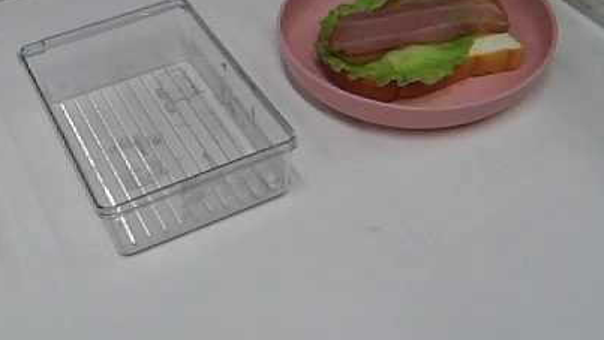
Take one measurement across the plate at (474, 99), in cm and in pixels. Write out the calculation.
Real span ≈ 20.4 cm
Edges: (279, 38), (556, 38)
Span in the image = 556 - 279 = 277 px
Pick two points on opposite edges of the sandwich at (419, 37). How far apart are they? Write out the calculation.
Real span ≈ 14.6 cm
Edges: (319, 62), (506, 16)
Span in the image = √((506 - 319)² + (62 - 16)²) = 193 px
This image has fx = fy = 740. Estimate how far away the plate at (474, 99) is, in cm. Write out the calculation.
Depth = focal length · real span / span in the image = 740 · 20.4 / 277 = 54.5 cm
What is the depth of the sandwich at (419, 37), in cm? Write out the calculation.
Depth = focal length · real span / span in the image = 740 · 14.6 / 193 = 56.0 cm
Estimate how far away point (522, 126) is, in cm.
52.8
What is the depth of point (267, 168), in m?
0.470
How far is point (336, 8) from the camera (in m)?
0.592
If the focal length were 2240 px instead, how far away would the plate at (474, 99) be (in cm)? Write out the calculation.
Depth = focal length · real span / span in the image = 2240 · 20.4 / 277 = 165.0 cm
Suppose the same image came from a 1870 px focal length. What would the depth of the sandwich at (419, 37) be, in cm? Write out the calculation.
Depth = focal length · real span / span in the image = 1870 · 14.6 / 193 = 141.5 cm
